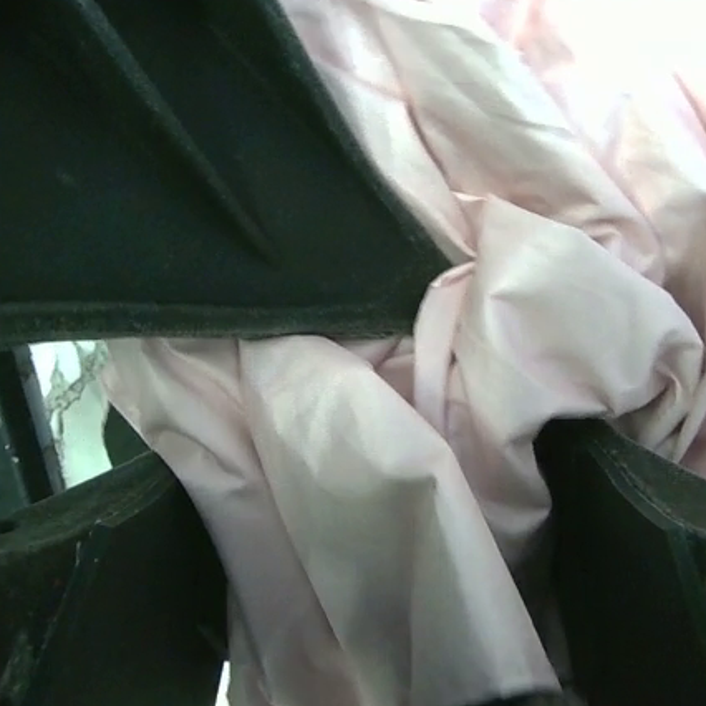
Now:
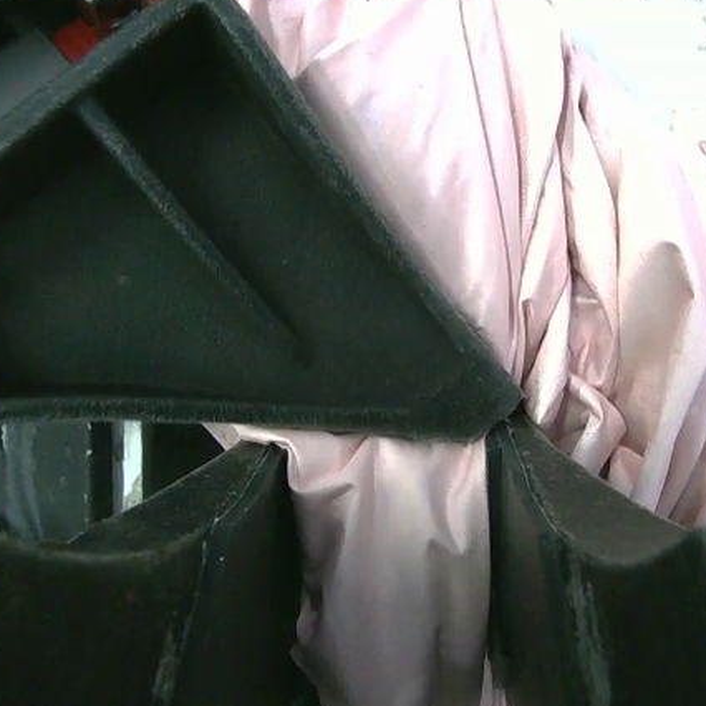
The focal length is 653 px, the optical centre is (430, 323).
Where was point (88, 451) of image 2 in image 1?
out of view
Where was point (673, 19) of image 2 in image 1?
out of view
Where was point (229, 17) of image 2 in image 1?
moved
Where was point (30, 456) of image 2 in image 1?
out of view
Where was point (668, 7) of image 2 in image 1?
out of view
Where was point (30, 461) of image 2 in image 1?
out of view
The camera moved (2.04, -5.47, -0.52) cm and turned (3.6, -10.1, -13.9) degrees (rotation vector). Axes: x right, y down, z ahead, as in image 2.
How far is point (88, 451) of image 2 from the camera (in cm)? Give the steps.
In image 1: out of view, so can't triangulate
Depth ≈ 26.6 cm
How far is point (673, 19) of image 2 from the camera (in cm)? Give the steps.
In image 1: out of view, so can't triangulate
Depth ≈ 12.4 cm
